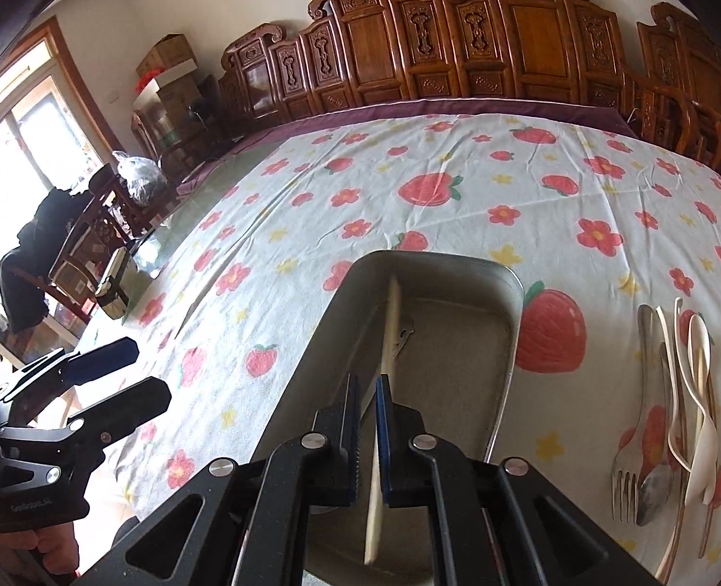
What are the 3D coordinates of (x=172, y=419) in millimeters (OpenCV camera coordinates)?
(-199, 129, 242)

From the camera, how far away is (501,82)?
816 mm

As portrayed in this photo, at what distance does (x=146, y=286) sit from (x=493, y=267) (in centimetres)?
57.0

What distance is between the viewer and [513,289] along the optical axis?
17.2 centimetres

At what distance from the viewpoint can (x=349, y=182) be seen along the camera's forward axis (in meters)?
0.417

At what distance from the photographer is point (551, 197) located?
0.276m

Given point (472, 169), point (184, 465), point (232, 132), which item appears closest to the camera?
point (184, 465)

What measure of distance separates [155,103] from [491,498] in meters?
2.119

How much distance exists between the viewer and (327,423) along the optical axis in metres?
0.089

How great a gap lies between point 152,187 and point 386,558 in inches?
75.79

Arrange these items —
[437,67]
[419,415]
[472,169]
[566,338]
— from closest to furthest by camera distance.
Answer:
[419,415]
[566,338]
[472,169]
[437,67]

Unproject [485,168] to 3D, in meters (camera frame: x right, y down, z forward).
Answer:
(0.166, -0.170, 0.345)

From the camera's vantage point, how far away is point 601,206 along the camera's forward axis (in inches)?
9.63

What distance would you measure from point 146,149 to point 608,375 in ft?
7.314

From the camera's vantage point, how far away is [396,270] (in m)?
0.223

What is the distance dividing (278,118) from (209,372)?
61.76 inches

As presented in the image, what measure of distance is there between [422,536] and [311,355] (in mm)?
138

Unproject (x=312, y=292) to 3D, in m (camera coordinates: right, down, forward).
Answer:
(-0.048, 0.000, 0.290)

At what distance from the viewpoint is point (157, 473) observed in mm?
204

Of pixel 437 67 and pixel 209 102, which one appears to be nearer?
pixel 437 67

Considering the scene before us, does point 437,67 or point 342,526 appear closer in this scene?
point 342,526

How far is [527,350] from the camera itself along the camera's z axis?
7.31 inches

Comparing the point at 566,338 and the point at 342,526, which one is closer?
the point at 342,526
